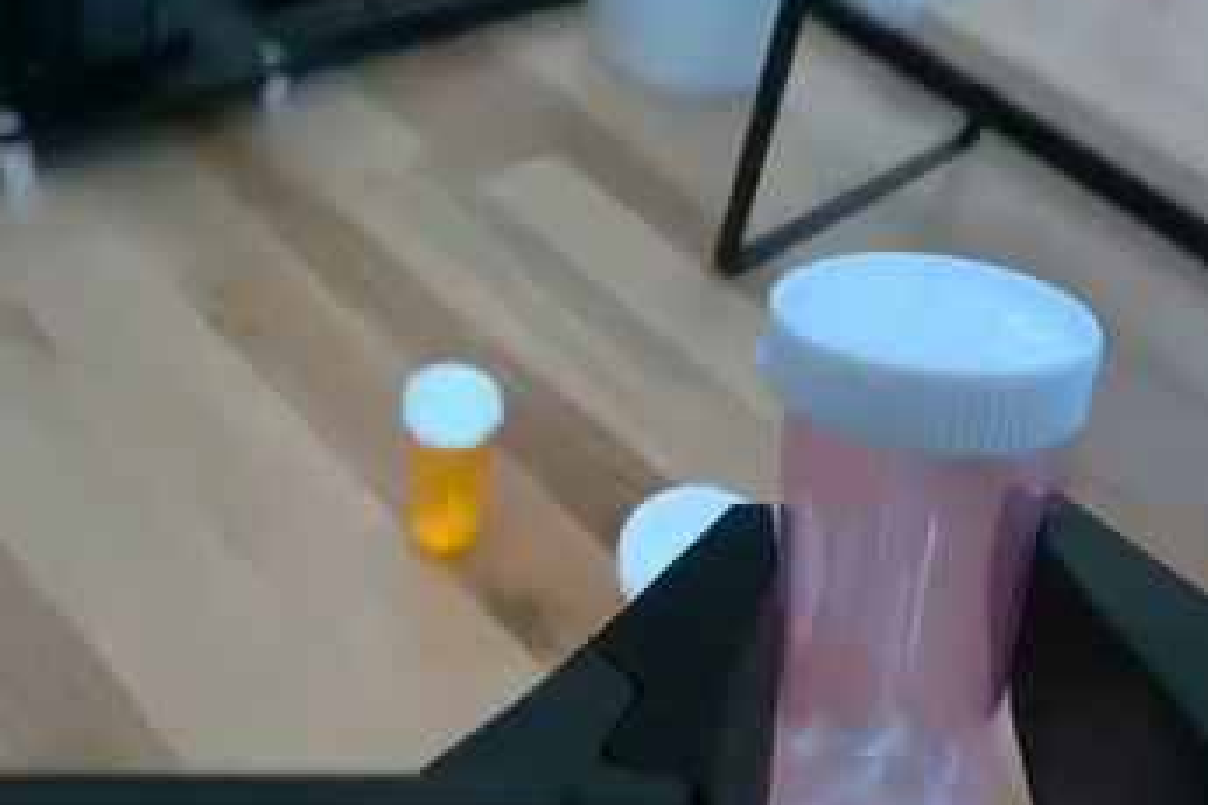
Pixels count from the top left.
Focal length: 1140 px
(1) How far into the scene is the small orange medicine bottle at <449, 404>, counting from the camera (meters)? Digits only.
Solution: 0.313
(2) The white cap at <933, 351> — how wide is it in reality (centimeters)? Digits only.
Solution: 2.5
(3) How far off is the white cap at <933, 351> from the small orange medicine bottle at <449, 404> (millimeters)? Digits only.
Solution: 251
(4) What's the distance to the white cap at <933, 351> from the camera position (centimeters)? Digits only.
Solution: 8.4
